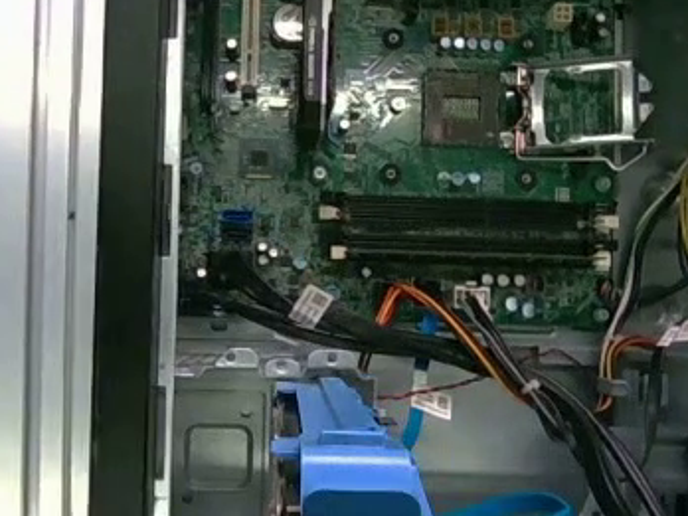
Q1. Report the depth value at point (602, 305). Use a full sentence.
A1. Seen from the camera, point (602, 305) lies at a depth of 440 mm.

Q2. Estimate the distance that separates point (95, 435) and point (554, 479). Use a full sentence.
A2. From point (95, 435) to point (554, 479) it is 288 mm.

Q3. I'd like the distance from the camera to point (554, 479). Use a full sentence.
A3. The distance between the lens and point (554, 479) is 449 mm.

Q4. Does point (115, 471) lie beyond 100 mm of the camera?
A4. yes

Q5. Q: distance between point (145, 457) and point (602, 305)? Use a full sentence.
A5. As the crow flies, point (145, 457) to point (602, 305) is 279 mm.

